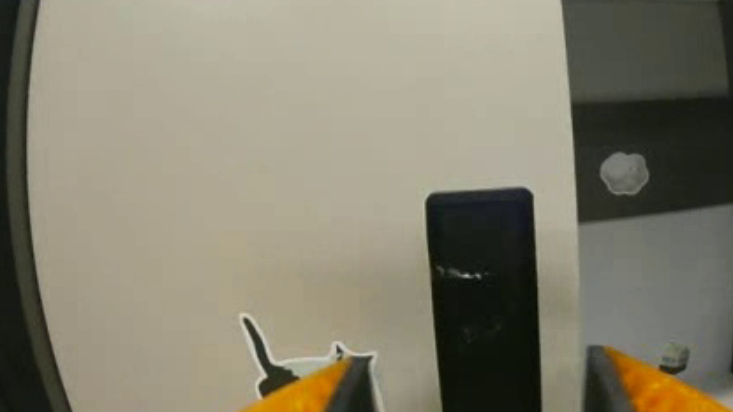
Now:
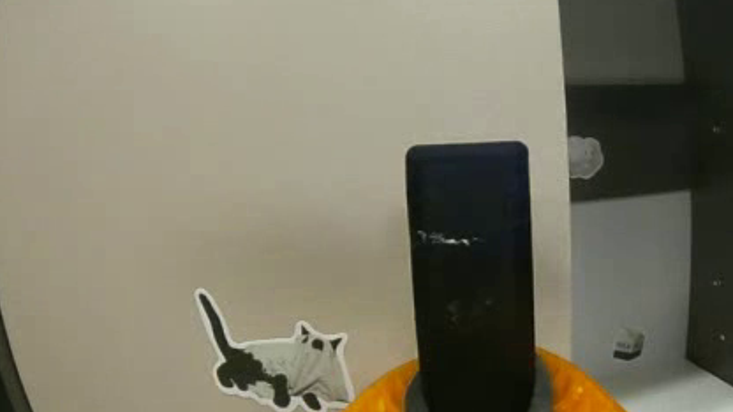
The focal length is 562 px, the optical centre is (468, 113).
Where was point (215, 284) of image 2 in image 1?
[257, 309]
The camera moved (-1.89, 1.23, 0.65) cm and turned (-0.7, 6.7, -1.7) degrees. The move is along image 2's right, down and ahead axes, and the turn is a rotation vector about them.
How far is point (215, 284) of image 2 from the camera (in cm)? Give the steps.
In image 1: (257, 309)
Lens distortion: too large to triangulate
Depth ~ 19.3 cm
